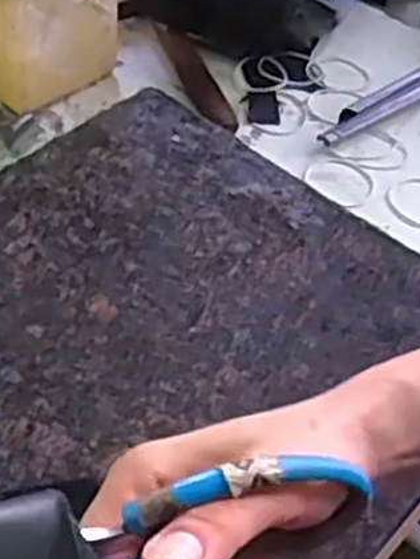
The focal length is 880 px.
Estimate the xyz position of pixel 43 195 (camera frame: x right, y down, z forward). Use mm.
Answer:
(-113, -57, 609)

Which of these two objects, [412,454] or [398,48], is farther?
[398,48]

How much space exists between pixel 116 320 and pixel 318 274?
13.6cm

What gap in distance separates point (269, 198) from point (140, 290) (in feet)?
0.411

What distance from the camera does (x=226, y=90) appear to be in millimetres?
743

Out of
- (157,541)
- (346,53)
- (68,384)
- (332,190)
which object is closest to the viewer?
(157,541)

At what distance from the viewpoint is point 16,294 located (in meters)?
0.550

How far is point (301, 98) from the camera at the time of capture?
0.742 m

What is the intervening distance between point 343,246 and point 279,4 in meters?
0.249

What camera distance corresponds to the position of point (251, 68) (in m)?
0.765

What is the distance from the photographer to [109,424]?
48.7 centimetres

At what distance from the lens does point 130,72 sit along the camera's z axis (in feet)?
2.466

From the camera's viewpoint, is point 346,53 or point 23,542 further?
point 346,53

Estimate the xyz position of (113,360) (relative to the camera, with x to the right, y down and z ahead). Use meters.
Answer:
(-0.056, 0.047, 0.516)

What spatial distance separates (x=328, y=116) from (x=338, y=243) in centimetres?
17.5

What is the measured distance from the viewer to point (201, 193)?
0.621m

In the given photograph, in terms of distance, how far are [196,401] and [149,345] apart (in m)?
0.047

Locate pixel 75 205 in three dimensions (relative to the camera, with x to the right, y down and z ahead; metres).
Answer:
(-0.091, -0.050, 0.606)

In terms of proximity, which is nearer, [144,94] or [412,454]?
[412,454]

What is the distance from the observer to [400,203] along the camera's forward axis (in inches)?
26.21

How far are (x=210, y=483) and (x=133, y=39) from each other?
1.938ft

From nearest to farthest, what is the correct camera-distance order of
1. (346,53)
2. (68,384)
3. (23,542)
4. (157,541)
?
(23,542)
(157,541)
(68,384)
(346,53)

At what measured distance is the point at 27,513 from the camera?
0.217m
